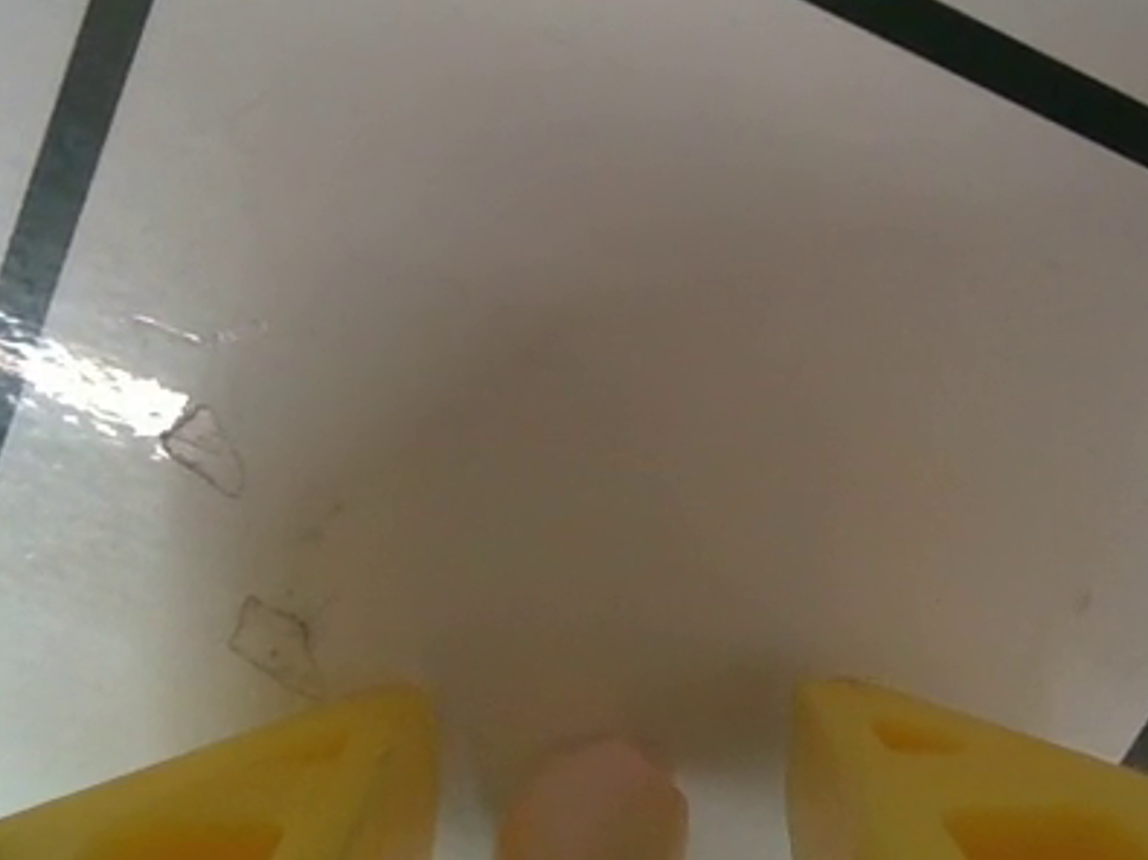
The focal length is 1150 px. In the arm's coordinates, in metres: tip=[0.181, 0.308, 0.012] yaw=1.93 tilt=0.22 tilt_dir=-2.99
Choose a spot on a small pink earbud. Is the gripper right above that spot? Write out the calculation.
Small pink earbud: at (594, 858)
Where the gripper would land: (611, 743)
Offset right in the image ≈ -0.002 m
Offset up in the image ≈ -0.006 m
Image right, in the arm's axes = (cos(yaw), sin(yaw)) = (cos(1.93), sin(1.93)) = (-0.352, 0.936)
Image up, in the arm's axes = (-sin(yaw), cos(yaw)) = (-0.936, -0.352)
Move = offset right · image right + offset up · image up = -0.002 · (-0.352, 0.936) + (-0.006) · (-0.936, -0.352) = (0.006, 0.000) m
New position = tip + move = (0.181, 0.308) + (0.006, 0.000) = (0.187, 0.308) m
Length of the move = √(0.006² + 0.000²) = 0.006 m
Lined up (within 0.02 m)? 0.006 < 0.02, so yes
